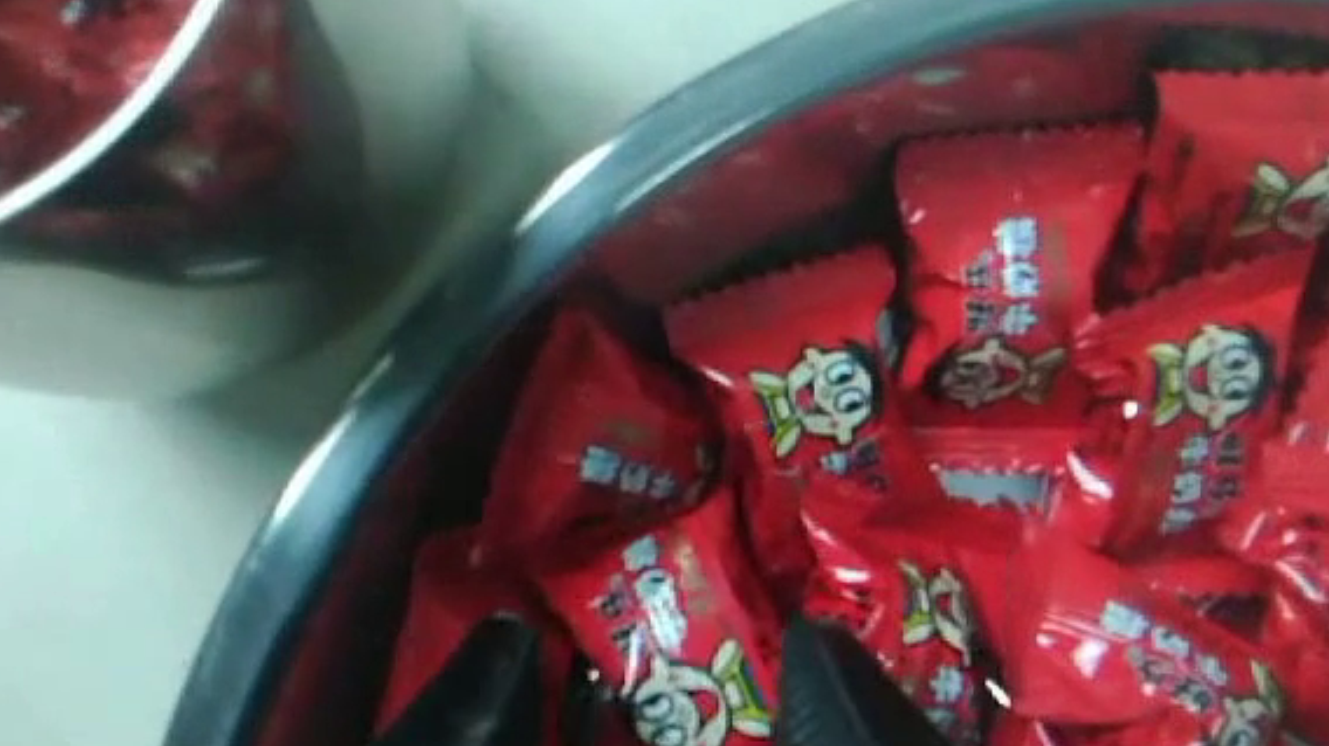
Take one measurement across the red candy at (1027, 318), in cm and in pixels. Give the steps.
Physical span ≈ 3.5 cm
Endpoints: (1017, 134), (1034, 422)
Span in pixels = sqrt((1034 - 1017)^2 + (422 - 134)^2) = 289 px
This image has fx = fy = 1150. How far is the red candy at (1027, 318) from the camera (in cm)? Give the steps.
Depth = focal length * physical span / span in pixels = 1150 * 3.5 / 289 = 13.9 cm
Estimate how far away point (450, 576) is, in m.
0.13
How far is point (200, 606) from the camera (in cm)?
15.3
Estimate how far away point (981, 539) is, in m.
0.14
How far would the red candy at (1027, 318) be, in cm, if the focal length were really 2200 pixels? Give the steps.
Depth = focal length * physical span / span in pixels = 2200 * 3.5 / 289 = 26.6 cm
